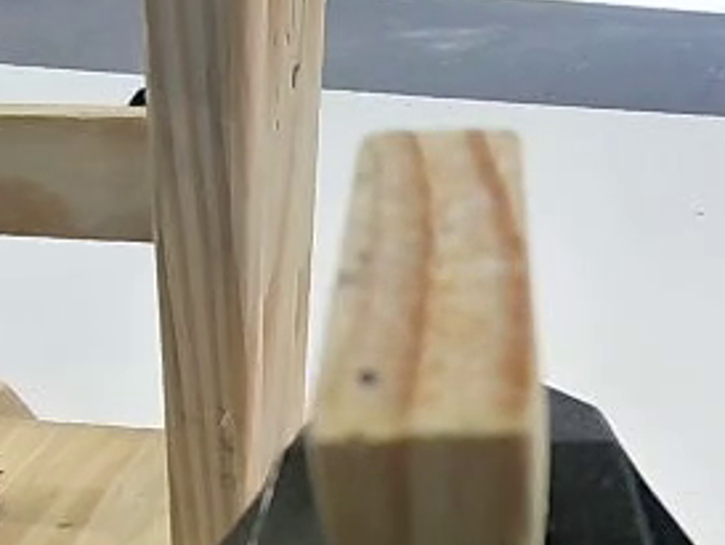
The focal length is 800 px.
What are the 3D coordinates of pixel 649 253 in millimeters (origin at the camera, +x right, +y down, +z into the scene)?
(132, -9, 364)

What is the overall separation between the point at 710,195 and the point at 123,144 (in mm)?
329

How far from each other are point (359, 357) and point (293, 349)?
111 mm

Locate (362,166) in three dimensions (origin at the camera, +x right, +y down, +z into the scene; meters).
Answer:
(0.000, -0.010, 0.079)

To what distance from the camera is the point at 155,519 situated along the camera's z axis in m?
0.246

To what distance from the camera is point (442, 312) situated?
61 mm

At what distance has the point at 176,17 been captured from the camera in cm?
11.8

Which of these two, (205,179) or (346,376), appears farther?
(205,179)

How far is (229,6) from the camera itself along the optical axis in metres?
0.116

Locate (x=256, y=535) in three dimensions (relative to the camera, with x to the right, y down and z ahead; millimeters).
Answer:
(-9, 23, 69)

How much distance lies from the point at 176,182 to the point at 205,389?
0.127ft

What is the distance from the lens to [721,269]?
1.129ft

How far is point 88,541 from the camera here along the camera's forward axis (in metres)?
0.244

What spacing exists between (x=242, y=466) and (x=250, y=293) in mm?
36

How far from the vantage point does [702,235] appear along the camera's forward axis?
0.370m

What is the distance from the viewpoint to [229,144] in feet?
0.410

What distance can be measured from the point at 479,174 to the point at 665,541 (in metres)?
0.035

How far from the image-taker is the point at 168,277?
0.140 metres
